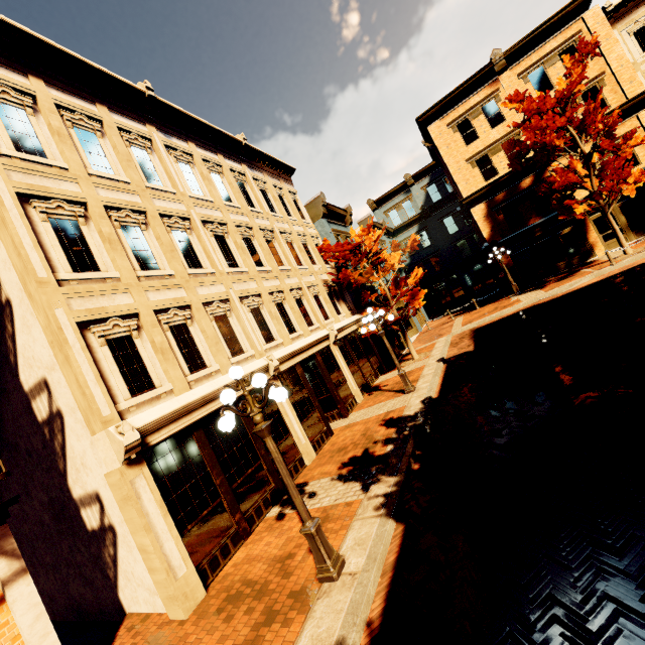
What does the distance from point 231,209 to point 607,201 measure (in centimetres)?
1954

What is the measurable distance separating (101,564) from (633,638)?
9.23 m

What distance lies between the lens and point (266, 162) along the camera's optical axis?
17188 mm

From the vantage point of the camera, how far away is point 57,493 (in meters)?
7.51

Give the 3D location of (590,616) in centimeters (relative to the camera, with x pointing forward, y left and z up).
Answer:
(317, -263, -289)

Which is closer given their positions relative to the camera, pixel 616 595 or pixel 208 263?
pixel 616 595

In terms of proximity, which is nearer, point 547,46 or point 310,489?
point 310,489

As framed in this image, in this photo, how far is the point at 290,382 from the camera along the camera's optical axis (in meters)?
11.5

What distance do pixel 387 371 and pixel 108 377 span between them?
14.7 metres

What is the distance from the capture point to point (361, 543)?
5.55 metres

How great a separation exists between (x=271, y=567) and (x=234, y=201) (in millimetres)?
12689

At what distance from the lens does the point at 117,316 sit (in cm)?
738

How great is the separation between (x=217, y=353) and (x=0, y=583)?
5.58 m

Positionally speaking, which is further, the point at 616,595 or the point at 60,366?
the point at 60,366

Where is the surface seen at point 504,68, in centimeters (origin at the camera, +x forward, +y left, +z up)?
(2173, -1226, 1715)

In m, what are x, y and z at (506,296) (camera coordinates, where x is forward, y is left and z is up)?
(25.14, -14.34, 2.00)

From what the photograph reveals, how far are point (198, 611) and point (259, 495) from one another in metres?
2.73

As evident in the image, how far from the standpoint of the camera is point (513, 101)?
1756cm

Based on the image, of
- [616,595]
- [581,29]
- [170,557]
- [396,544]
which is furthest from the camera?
[581,29]

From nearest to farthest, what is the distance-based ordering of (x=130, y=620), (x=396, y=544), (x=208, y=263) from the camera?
(x=396, y=544) < (x=130, y=620) < (x=208, y=263)

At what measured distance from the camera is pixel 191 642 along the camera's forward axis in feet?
17.3

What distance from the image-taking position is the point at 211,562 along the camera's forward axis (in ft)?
22.3

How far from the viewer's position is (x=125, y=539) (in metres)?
6.59
